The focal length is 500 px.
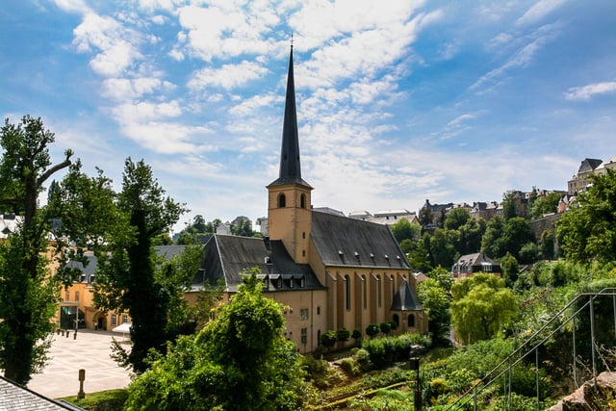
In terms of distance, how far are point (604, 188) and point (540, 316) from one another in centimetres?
979

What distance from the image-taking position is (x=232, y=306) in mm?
12109

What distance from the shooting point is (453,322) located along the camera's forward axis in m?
41.8

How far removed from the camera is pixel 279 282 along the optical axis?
40375 mm

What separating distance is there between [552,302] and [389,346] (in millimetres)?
21296

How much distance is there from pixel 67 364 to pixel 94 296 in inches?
458

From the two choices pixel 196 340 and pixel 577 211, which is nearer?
pixel 196 340

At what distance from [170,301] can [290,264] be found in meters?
19.4

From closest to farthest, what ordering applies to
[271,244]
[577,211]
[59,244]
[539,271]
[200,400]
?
[200,400] < [59,244] < [577,211] < [271,244] < [539,271]

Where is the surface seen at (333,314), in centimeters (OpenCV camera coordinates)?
(232, 990, 4516)

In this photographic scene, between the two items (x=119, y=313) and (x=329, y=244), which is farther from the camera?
(x=329, y=244)

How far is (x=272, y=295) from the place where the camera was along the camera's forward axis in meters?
38.9

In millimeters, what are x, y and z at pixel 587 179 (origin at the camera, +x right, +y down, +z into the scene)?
(14994, -1394, 26594)

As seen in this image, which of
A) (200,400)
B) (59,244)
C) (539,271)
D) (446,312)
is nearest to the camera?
(200,400)

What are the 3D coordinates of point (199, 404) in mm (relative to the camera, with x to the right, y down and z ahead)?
(-2438, 4485, 11164)

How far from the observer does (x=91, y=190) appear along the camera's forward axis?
22.4 meters

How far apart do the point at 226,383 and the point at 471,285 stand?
39.5m

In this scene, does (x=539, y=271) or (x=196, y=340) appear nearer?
(x=196, y=340)

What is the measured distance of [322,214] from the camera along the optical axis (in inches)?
2050

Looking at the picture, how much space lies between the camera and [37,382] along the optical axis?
2755 centimetres

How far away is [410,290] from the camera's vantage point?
55.4 metres

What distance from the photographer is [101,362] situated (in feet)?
112

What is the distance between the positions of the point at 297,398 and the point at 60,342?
120 feet
